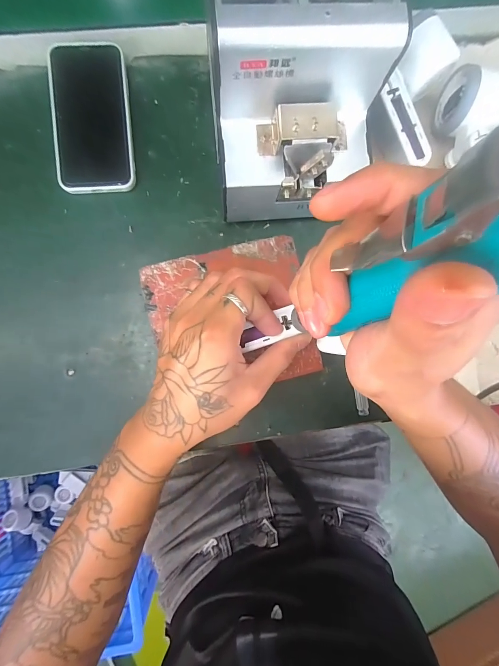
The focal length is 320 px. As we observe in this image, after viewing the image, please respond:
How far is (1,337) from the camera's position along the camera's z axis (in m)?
0.309

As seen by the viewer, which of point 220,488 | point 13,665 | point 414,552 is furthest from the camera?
point 414,552

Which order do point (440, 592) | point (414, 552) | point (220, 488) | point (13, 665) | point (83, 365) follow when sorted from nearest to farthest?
1. point (13, 665)
2. point (83, 365)
3. point (220, 488)
4. point (440, 592)
5. point (414, 552)

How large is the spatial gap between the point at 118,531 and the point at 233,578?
23.7cm

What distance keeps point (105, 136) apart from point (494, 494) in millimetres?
453

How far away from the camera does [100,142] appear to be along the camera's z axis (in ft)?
1.032

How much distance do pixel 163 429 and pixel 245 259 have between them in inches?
6.34

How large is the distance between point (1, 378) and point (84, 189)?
0.667 ft

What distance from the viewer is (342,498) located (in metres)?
0.453

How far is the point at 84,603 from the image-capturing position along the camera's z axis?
232 millimetres

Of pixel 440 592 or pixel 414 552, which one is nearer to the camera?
pixel 440 592

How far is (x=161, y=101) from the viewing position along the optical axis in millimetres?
335

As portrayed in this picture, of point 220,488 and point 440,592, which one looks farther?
point 440,592

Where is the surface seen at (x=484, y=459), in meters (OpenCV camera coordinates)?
(0.159, 0.086, 0.215)

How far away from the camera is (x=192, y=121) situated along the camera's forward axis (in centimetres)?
33.6

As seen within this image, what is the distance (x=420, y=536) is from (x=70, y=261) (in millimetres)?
1337

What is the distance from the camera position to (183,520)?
0.449 metres

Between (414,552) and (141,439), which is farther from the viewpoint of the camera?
(414,552)

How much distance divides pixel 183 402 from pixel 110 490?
87 mm

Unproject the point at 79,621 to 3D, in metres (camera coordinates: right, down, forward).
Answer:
(-0.124, 0.210, 0.232)

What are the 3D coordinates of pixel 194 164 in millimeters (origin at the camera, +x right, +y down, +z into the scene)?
(-58, -177, 334)

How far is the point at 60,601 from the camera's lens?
0.749 ft

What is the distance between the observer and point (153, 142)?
0.333m
